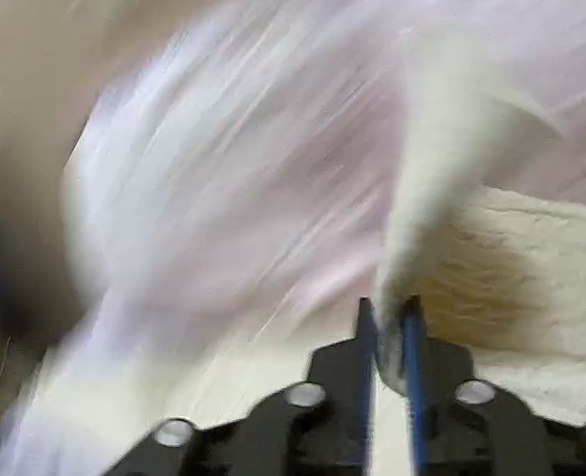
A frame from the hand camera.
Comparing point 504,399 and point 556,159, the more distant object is point 556,159.
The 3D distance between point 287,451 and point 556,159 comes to 297 mm.
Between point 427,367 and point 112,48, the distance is 693 mm.
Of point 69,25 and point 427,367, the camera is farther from point 69,25.
